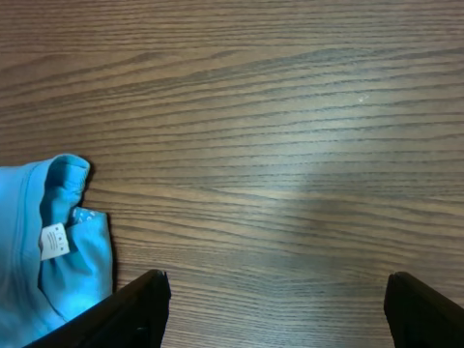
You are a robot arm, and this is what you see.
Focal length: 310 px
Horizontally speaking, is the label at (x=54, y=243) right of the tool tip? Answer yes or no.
No
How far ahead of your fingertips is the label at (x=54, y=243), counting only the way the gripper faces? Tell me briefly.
14.8 cm ahead.
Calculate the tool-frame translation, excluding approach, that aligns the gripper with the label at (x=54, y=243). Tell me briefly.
You'd move 19.5 cm to the left and 9.8 cm down.
